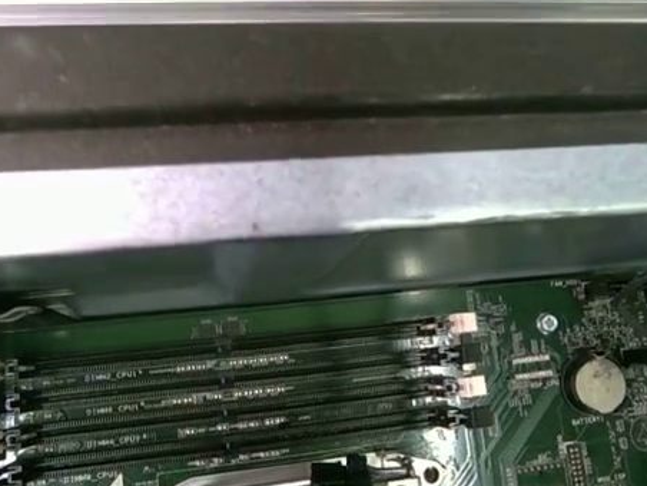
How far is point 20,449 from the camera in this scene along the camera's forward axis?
0.164m

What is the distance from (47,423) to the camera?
0.171 metres

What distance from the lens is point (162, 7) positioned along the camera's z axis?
23.0cm

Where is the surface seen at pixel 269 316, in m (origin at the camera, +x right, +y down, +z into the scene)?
(-0.018, 0.025, 0.191)

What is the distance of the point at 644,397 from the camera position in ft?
0.696

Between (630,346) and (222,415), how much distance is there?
0.153 meters

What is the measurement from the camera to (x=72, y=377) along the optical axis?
17.5cm

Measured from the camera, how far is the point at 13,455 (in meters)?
0.159

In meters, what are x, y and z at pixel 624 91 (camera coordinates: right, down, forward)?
(0.028, -0.014, 0.054)

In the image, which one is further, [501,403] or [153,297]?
[501,403]

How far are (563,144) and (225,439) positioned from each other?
156 millimetres

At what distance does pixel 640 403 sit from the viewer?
211 millimetres

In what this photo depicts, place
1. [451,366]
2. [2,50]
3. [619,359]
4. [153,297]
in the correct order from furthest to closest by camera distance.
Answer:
[619,359] > [451,366] > [153,297] > [2,50]

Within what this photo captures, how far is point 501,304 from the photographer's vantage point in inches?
8.22

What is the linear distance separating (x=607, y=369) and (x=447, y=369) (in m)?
0.063

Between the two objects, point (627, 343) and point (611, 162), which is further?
point (627, 343)

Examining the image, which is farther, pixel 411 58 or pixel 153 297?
pixel 153 297

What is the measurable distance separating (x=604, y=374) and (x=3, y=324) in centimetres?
20.5

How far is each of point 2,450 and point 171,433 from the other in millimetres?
48

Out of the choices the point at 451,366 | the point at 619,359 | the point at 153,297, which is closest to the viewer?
the point at 153,297

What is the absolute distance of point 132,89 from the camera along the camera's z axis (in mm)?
45

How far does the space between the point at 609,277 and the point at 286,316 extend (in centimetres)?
12.4

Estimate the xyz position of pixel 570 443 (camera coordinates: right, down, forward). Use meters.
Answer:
(0.089, 0.072, 0.203)
